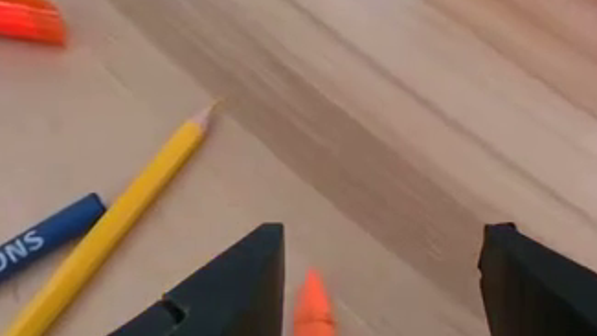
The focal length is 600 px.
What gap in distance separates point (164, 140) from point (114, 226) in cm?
3.4

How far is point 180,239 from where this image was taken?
0.557 feet

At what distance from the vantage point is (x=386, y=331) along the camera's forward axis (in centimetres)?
15.5

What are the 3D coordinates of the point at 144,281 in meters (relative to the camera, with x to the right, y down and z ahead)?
(-0.041, 0.030, 0.163)

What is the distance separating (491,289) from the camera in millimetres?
100

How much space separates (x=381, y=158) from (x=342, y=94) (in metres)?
0.028

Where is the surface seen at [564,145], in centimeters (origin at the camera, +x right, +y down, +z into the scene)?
(8.6, -0.7, 18.8)

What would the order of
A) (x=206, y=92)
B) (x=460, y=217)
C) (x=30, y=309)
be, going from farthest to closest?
(x=206, y=92) → (x=460, y=217) → (x=30, y=309)

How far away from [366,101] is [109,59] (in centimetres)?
8.9

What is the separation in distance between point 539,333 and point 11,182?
154mm

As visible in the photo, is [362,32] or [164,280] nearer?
[164,280]

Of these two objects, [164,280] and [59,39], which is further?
[59,39]

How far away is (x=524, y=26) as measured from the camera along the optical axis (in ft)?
0.714

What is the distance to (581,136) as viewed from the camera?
0.190 meters

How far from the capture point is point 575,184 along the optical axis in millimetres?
180

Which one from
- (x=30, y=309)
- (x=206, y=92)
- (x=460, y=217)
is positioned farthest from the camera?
(x=206, y=92)

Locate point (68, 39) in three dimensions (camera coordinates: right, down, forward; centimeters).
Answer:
(-8.0, -4.5, 21.2)

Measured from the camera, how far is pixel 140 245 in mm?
169

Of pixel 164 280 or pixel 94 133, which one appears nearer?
pixel 164 280

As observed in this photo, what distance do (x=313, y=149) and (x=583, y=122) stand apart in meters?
0.091

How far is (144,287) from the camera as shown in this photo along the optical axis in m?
0.162

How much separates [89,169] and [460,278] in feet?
0.370

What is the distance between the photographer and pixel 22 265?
0.162m
